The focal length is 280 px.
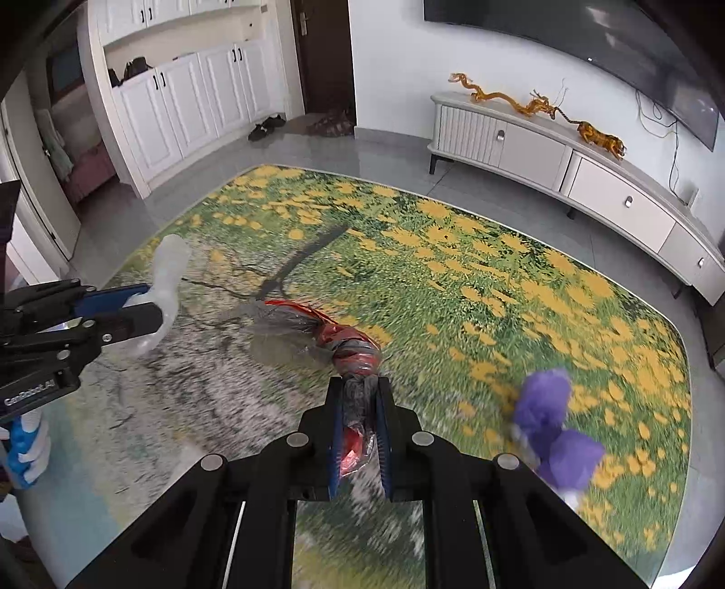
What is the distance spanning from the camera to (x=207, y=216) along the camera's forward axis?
0.268m

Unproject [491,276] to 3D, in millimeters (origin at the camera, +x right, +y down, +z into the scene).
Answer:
(99, -29, 190)

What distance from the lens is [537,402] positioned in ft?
0.355

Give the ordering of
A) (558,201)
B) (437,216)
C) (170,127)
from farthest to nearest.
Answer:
(170,127), (558,201), (437,216)

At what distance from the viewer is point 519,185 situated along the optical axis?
3.756ft

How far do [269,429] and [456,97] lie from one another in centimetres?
137.2

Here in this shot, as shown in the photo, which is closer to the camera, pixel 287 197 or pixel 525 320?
pixel 525 320

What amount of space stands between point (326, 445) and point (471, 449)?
0.085m

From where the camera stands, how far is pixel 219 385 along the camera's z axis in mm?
150

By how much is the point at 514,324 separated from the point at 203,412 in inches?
7.96

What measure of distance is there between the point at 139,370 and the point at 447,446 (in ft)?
0.672

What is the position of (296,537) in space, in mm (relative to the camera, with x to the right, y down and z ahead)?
(-30, 105, 99)

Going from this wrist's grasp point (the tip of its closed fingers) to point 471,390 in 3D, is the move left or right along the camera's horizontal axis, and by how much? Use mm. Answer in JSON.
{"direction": "right", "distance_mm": 61}

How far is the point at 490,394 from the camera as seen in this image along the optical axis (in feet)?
0.453

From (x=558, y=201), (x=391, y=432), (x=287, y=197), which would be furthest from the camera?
(x=558, y=201)

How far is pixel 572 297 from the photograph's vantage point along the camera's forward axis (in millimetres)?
174

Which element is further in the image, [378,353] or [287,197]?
[287,197]

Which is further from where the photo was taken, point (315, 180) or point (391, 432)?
point (315, 180)

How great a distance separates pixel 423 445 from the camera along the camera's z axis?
7.4 cm

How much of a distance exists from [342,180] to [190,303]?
0.678 feet

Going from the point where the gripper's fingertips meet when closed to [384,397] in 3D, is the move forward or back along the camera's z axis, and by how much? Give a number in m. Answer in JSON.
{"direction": "back", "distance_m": 0.028}

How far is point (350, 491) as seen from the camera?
114 mm

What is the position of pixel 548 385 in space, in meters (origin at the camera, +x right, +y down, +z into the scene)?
(0.092, 0.034, 0.109)

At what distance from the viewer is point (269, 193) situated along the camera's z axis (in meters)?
0.282

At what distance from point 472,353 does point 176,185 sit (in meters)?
2.113

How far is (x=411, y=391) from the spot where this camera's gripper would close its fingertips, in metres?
0.031

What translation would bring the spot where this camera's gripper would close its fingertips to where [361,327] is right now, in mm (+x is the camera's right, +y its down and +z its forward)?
(1, -29, 41)
